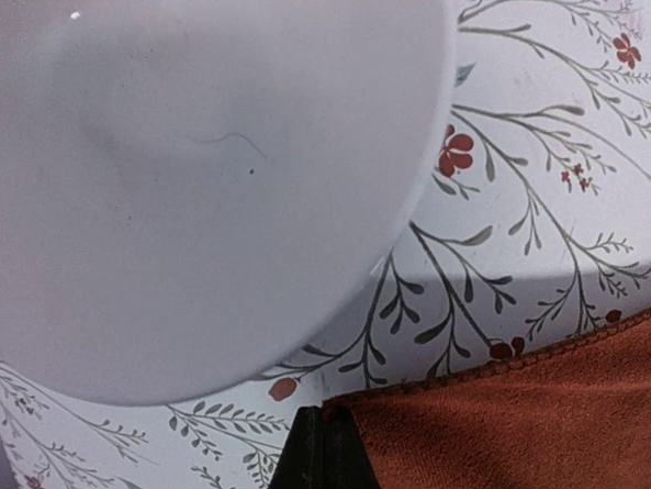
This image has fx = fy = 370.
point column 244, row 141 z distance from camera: 10 cm
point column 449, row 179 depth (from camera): 11 cm
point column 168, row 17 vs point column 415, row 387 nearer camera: Point column 168, row 17
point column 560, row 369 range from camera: 11 cm
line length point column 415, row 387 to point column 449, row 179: 7 cm
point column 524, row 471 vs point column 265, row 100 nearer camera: Point column 265, row 100
